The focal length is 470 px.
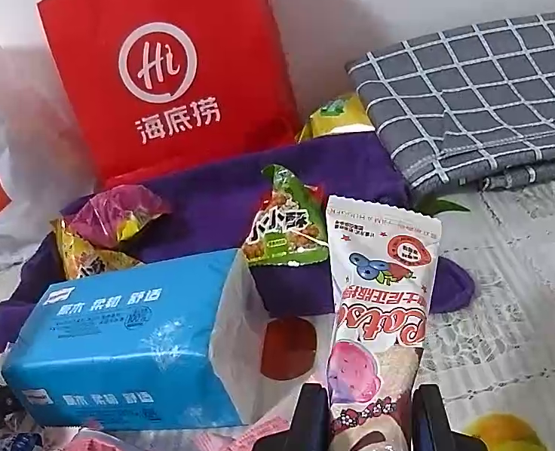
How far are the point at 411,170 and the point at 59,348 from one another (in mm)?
286

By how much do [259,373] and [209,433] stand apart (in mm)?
45

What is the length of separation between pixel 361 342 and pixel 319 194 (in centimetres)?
27.6

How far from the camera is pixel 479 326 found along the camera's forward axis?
0.771 feet

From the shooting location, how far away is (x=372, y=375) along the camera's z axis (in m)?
0.104

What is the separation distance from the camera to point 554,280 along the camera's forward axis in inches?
9.61

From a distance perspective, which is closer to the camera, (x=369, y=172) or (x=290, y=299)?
(x=290, y=299)

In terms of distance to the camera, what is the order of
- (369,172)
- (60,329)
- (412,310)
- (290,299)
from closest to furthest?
(412,310), (60,329), (290,299), (369,172)

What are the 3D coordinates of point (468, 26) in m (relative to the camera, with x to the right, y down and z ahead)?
(0.206, -0.235, 0.467)

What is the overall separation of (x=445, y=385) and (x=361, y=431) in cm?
13.2

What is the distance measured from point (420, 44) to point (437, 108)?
0.108m

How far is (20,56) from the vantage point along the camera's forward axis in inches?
20.93

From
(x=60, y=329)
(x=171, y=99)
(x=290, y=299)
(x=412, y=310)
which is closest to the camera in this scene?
(x=412, y=310)

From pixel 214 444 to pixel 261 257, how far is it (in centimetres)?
12.7

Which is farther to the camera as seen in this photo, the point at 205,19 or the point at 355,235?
the point at 205,19

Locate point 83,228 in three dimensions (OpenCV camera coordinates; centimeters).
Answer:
(-18.0, -0.2, 40.3)

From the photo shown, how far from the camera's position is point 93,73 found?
44.2cm

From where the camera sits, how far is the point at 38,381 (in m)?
0.236

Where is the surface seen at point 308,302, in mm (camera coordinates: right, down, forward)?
(19, 47, 283)

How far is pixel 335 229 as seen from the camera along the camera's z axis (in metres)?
0.122

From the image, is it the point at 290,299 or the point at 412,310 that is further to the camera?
the point at 290,299

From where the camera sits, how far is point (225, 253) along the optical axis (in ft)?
0.881

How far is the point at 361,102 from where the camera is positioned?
456 mm
